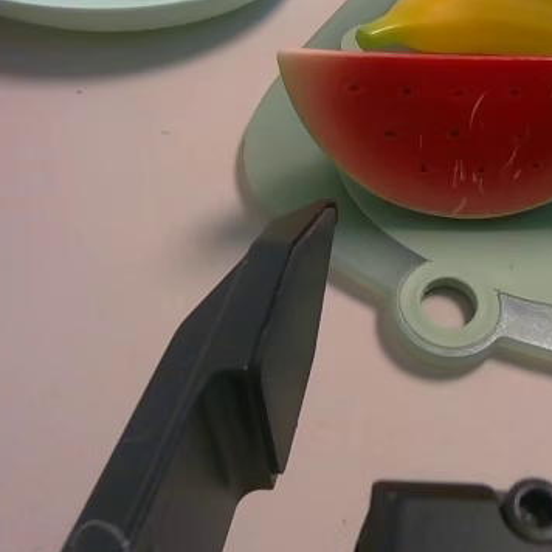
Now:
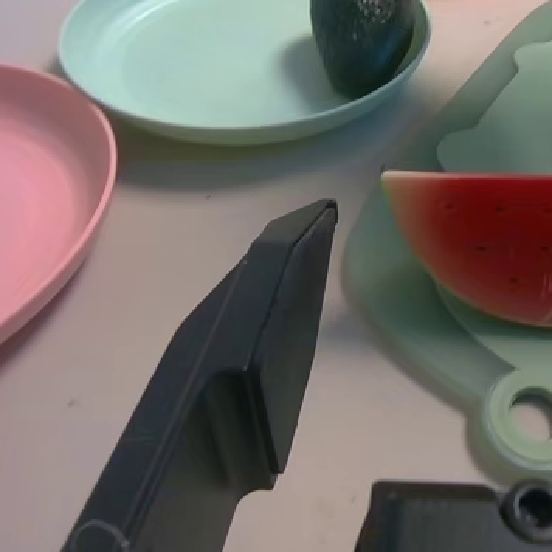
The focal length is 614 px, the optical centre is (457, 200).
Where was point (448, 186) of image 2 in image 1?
[352, 66]
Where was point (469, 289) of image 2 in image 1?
[376, 179]
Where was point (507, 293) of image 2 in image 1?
[417, 184]
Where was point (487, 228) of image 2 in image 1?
[395, 112]
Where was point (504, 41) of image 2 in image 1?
out of view
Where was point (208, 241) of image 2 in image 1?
[82, 139]
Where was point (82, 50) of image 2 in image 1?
out of view
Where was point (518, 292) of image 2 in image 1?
[429, 182]
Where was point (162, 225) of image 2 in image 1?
[24, 122]
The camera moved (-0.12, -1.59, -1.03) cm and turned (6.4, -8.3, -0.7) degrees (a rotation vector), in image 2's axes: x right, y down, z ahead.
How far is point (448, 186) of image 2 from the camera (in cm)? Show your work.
Same point in image 1: (352, 66)
Lens distortion: small
Without the rotation = (352, 66) rotated by (-6.4, 8.3, 0.7) degrees = (444, 137)
Parallax in y = 137 - 186 = -49 px
Pixels from centre = 137 - 200 = -63 px
Depth = (focal length * move down - pixels from centre * move ahead) / parallax = (614 * (-1.59) - (-63) * (-1.03)) / (-49) = (-976.26 - 64.89) / (-49) = -1041.15 / (-49) = 21.2 cm
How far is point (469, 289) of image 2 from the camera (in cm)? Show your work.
Same point in image 1: (376, 179)
Lens distortion: small
Without the rotation = (376, 179) rotated by (-6.4, 8.3, 0.7) degrees = (465, 247)
Parallax in y = 247 - 289 = -42 px
Pixels from centre = 247 - 200 = 47 px
Depth = (focal length * move down - pixels from centre * move ahead) / parallax = (614 * (-1.59) - 47 * (-1.03)) / (-42) = (-976.26 - (-48.41)) / (-42) = -927.85 / (-42) = 22.1 cm
